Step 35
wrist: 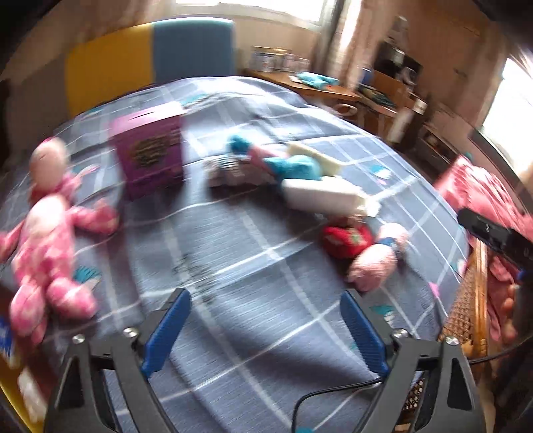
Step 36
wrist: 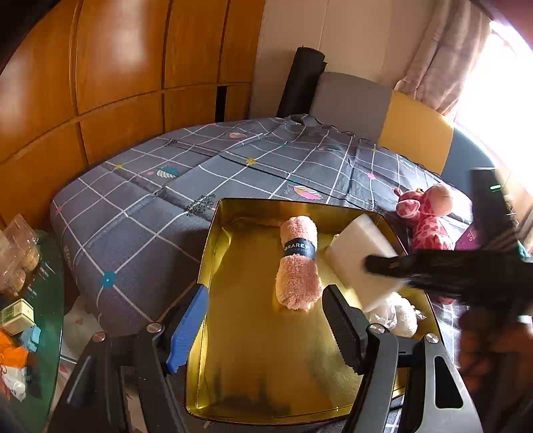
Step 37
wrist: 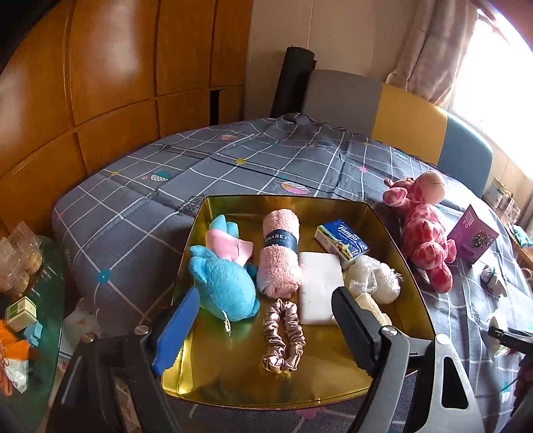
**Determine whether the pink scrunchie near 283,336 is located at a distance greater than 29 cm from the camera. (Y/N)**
N

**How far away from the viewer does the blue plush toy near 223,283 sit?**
18.1 cm

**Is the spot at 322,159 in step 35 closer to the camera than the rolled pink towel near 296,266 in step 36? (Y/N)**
N

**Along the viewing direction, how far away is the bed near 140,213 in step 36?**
31.8 cm

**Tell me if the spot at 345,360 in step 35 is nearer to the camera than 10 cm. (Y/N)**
N

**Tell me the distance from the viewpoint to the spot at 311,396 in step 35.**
15.1 cm

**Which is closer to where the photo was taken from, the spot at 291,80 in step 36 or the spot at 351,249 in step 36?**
The spot at 351,249 in step 36

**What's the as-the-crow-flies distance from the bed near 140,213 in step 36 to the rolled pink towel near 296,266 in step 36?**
28.3 cm

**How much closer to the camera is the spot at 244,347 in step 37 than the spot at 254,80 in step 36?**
94.0 cm

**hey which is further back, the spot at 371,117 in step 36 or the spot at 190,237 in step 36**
The spot at 371,117 in step 36

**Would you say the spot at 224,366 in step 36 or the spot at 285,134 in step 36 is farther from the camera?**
The spot at 285,134 in step 36

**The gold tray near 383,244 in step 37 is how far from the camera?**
27.5 cm

